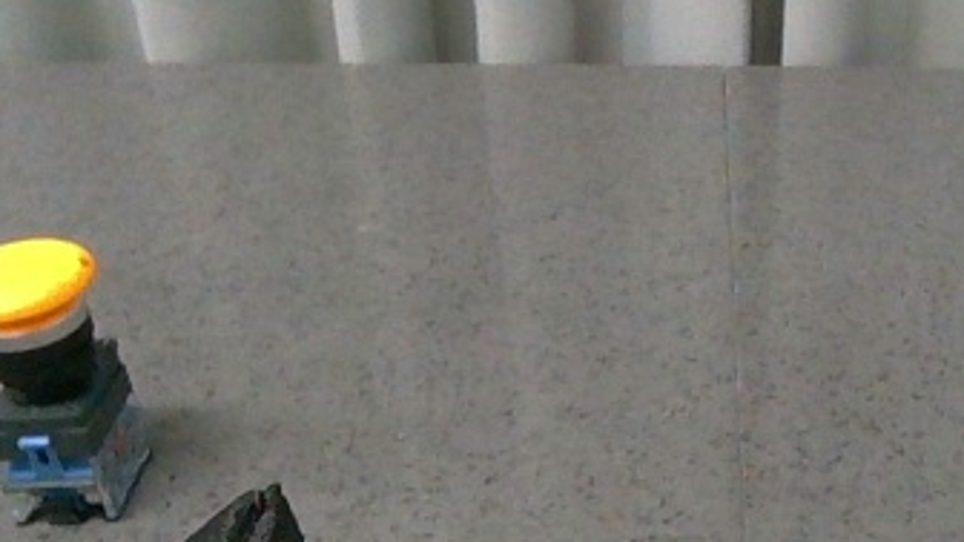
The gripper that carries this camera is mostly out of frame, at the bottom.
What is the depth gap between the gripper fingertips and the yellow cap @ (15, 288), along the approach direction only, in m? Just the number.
0.174
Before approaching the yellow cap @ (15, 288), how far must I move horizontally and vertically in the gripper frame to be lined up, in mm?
left 168, then down 84
